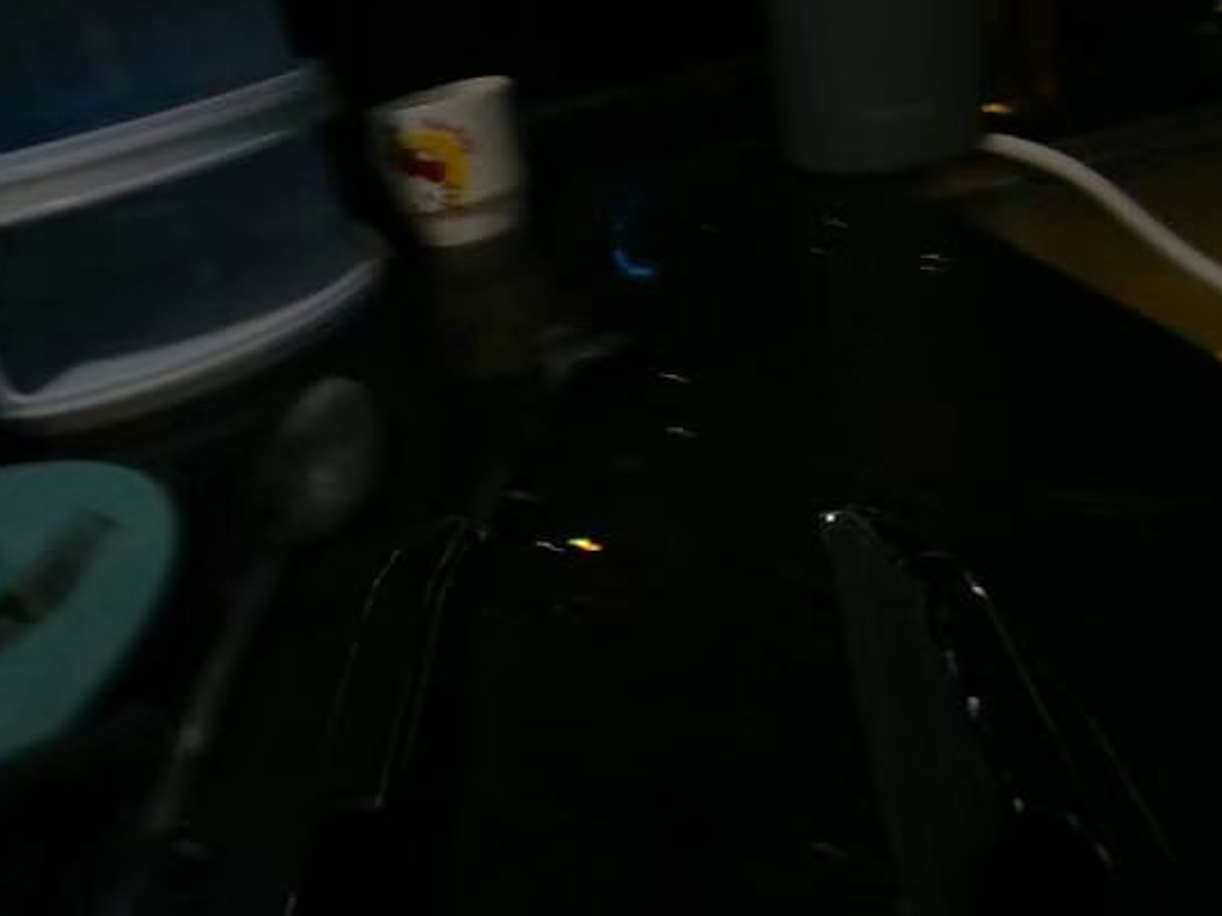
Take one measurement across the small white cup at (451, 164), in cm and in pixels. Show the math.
Physical size ≈ 7.9 cm
Edges: (385, 177), (520, 152)
Size in pixels = √((520 − 385)² + (177 − 152)²) = 137 px
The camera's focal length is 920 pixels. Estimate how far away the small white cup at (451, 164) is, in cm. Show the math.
Distance from the camera = focal length × physical size / size in pixels = 920 × 7.9 / 137 = 53.1 cm
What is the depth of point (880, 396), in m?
0.291
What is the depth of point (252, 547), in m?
0.286
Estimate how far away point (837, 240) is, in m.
0.423
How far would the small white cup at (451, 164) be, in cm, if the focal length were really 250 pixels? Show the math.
Distance from the camera = focal length × physical size / size in pixels = 250 × 7.9 / 137 = 14.4 cm
